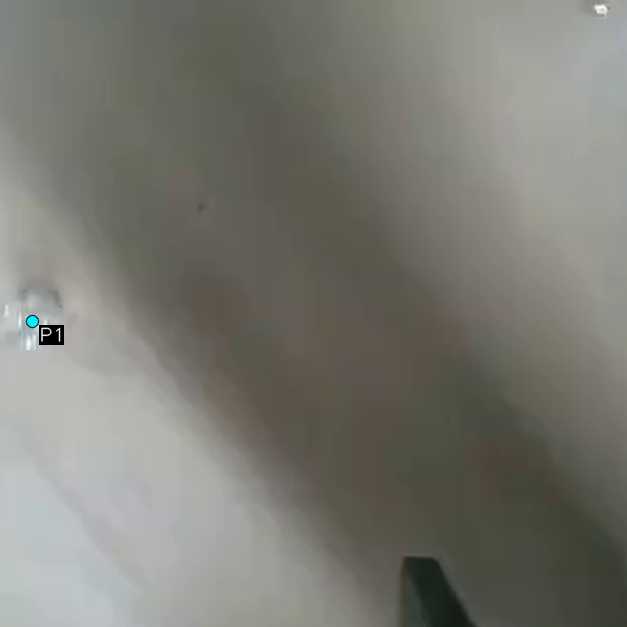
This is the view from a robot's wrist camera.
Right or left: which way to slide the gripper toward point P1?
left
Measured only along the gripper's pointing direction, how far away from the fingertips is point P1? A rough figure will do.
31 centimeters
